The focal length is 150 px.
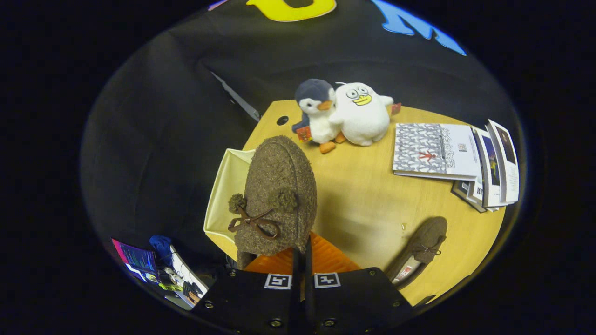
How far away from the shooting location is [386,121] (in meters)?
0.33

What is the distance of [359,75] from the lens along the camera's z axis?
440 mm

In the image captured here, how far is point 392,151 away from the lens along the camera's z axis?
1.266 feet

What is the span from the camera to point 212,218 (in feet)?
1.16

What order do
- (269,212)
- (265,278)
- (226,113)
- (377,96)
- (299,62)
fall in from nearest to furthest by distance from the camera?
(265,278)
(269,212)
(377,96)
(299,62)
(226,113)

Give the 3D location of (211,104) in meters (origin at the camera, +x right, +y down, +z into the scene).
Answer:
(-0.549, -0.477, 0.717)

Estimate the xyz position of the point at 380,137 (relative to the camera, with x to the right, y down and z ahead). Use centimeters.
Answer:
(22.7, -12.1, 39.4)

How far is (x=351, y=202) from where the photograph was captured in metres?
0.38

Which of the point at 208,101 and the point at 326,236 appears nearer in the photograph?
the point at 326,236

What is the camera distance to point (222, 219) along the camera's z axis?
0.39 m

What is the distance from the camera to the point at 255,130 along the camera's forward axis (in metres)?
0.68

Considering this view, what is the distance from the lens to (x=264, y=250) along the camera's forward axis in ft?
0.32

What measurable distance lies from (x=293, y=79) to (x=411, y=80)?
20.40 inches

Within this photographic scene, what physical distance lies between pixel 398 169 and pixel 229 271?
0.39m

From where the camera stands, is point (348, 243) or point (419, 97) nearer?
point (348, 243)

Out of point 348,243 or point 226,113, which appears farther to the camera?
point 226,113

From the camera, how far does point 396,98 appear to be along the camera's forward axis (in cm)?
45.5

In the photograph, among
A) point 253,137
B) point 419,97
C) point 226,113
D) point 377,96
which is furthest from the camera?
point 226,113

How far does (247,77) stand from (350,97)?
651mm

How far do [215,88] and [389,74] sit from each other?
918 mm

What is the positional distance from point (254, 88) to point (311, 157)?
63.0 cm

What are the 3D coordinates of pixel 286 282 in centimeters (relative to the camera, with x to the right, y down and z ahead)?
(-0.8, 6.5, 6.0)

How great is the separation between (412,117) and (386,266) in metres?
0.53
